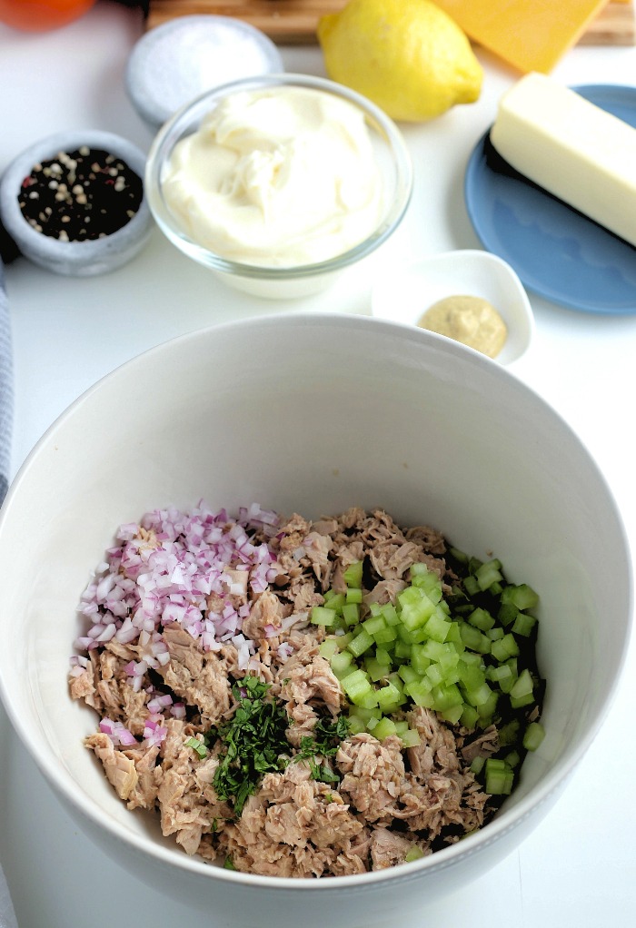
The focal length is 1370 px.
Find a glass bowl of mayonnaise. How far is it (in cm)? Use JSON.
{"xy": [280, 181], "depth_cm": 61.6}
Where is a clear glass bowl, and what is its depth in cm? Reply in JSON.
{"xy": [293, 274], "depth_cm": 60.9}
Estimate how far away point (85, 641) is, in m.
0.52
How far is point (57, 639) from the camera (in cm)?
50.5
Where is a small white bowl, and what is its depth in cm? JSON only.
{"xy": [457, 282], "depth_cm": 63.9}
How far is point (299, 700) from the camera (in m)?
0.50
